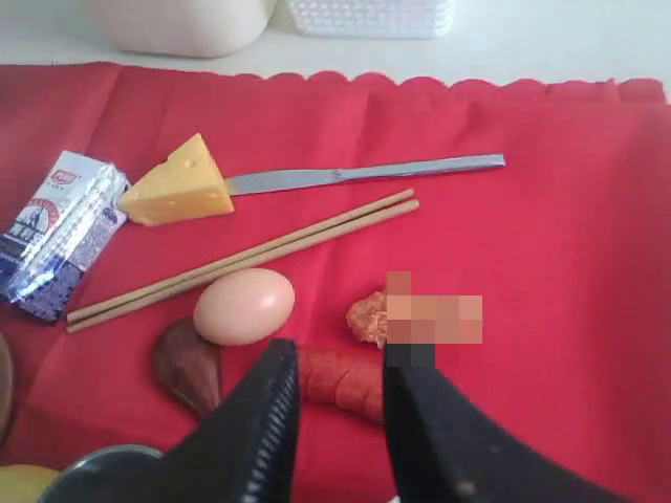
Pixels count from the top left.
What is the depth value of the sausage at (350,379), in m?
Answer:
Approx. 0.268 metres
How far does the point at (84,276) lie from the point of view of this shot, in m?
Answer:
Approx. 0.350 metres
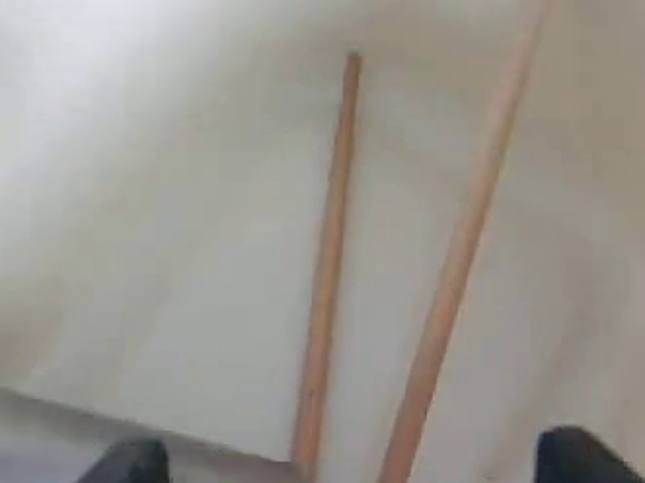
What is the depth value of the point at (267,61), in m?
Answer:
Approx. 0.304 metres
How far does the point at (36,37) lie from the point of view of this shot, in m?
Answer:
Approx. 0.228 metres
